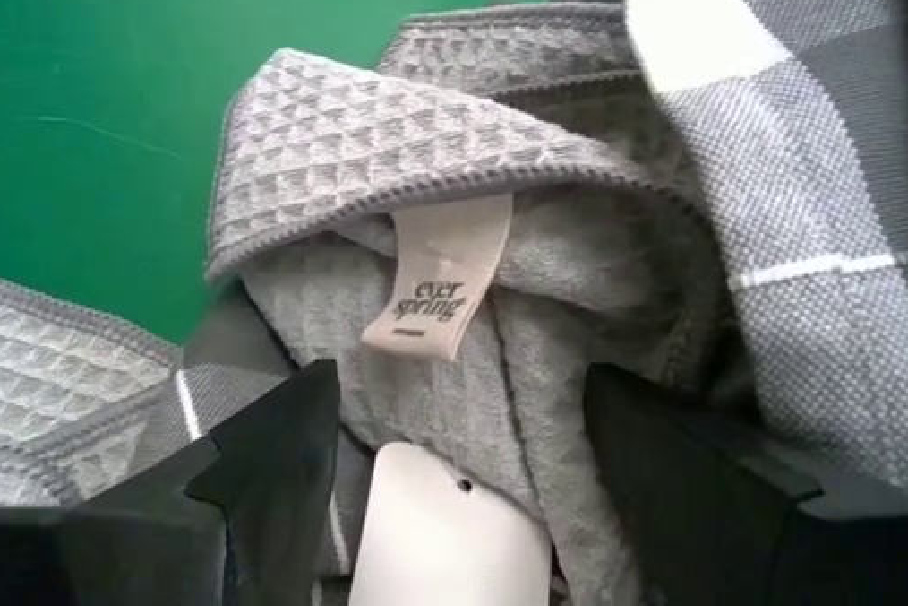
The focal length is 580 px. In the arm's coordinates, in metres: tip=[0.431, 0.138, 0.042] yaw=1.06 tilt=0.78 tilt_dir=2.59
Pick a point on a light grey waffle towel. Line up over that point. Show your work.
Light grey waffle towel: at (518, 320)
Going straight down, the gripper lands at: (471, 387)
Gap right in the picture ≈ 0.008 m
Gap up in the picture ≈ 0.011 m
Picture right, in the arm's axes = (cos(yaw), sin(yaw)) = (cos(1.06), sin(1.06)) = (0.489, 0.872)
Picture up, in the arm's axes = (-sin(yaw), cos(yaw)) = (-0.872, 0.489)
Move = gap right × picture right + gap up × picture up = 0.008 × (0.489, 0.872) + 0.011 × (-0.872, 0.489) = (-0.006, 0.012) m
New position = tip + move = (0.431, 0.138) + (-0.006, 0.012) = (0.425, 0.150) m
Distance to move = √((-0.006)² + 0.012²) = 0.013 m
Lined up to begin with (within 0.02 m)? 0.013 < 0.02, so yes
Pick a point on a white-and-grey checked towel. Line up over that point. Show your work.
White-and-grey checked towel: at (806, 174)
Going straight down, the gripper lands at: (471, 387)
Gap right in the picture ≈ 0.036 m
Gap up in the picture ≈ 0.015 m
Picture right, in the arm's axes = (cos(yaw), sin(yaw)) = (cos(1.06), sin(1.06)) = (0.489, 0.872)
Picture up, in the arm's axes = (-sin(yaw), cos(yaw)) = (-0.872, 0.489)
Move = gap right × picture right + gap up × picture up = 0.036 × (0.489, 0.872) + 0.015 × (-0.872, 0.489) = (0.005, 0.039) m
New position = tip + move = (0.431, 0.138) + (0.005, 0.039) = (0.436, 0.177) m
Distance to move = √(0.005² + 0.039²) = 0.039 m
Lined up to begin with (within 0.02 m)? 0.039 ≥ 0.02, so no
